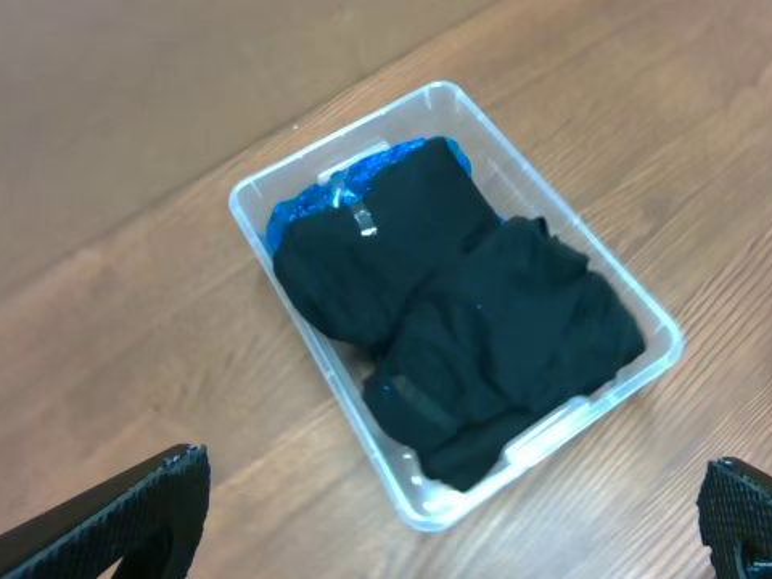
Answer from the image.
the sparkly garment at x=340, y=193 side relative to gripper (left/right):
Left.
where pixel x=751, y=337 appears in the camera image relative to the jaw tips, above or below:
Above.
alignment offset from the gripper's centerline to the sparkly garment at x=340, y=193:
115 millimetres to the left, 66 millimetres down.
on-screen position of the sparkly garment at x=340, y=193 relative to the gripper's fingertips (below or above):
Above.
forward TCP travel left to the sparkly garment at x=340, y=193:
424 millimetres.
